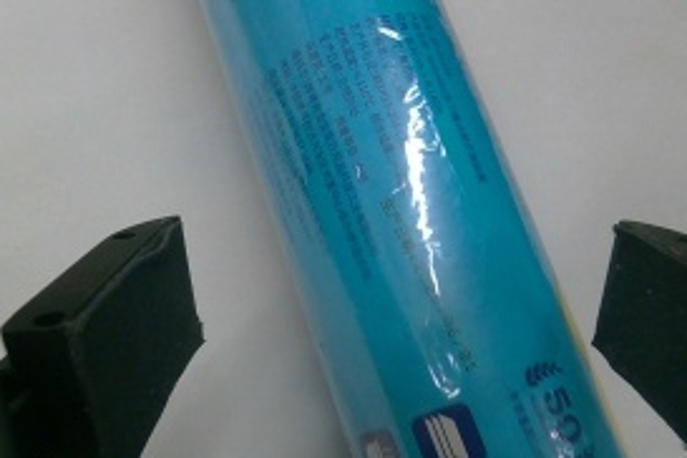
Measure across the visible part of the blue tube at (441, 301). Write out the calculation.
True size ≈ 5.1 cm
Opposite edges: (320, 350), (544, 261)
Size in the image = √((544 − 320)² + (350 − 261)²) = 241 px
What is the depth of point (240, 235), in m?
0.155
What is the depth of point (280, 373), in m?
0.149
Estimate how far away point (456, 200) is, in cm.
10.7
